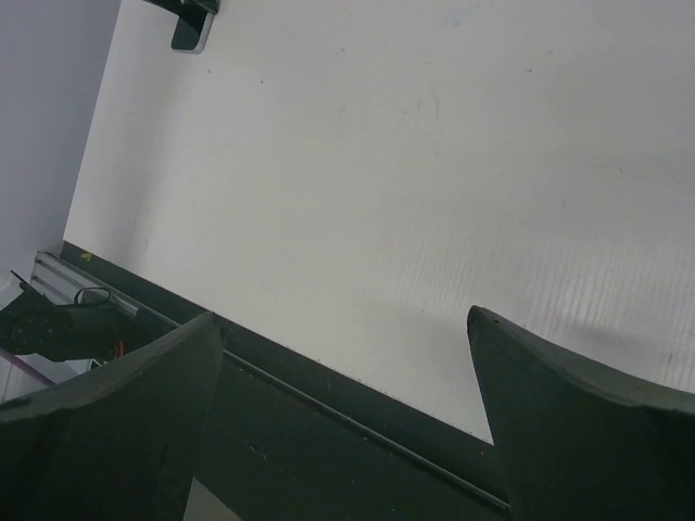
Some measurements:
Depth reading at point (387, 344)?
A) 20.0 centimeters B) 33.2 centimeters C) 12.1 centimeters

B

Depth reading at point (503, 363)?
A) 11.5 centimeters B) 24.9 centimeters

A

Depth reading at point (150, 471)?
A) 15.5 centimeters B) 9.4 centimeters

B

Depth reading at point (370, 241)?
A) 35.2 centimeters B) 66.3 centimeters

A

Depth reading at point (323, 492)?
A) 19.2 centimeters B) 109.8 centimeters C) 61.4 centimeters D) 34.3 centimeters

D

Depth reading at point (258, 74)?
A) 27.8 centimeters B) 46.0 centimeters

B

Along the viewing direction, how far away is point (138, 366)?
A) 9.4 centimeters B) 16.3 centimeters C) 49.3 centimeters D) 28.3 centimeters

A

